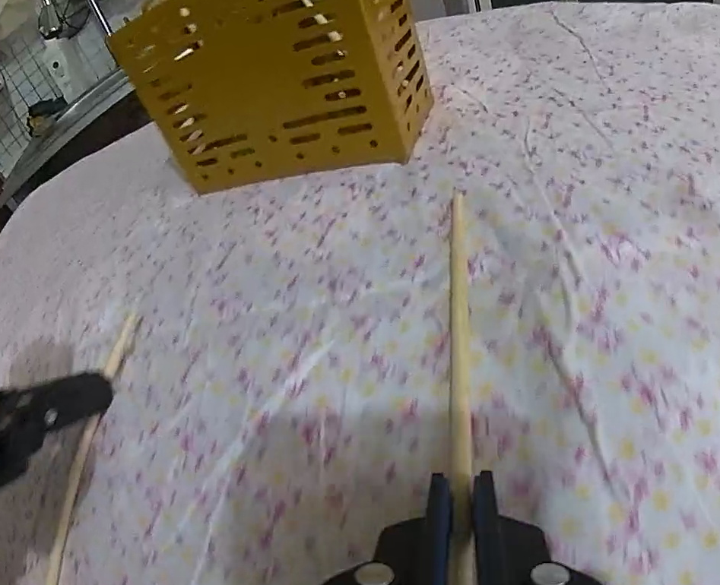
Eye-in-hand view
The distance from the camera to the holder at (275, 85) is 9.0 inches.
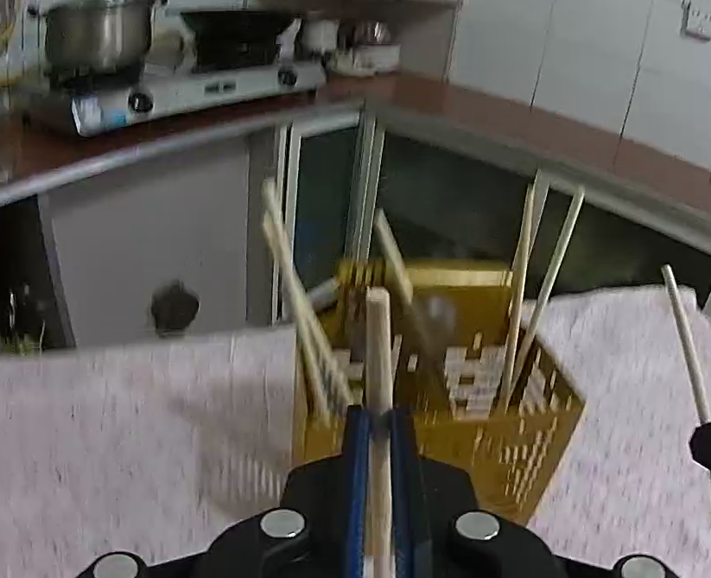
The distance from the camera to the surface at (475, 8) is 65.8 inches.
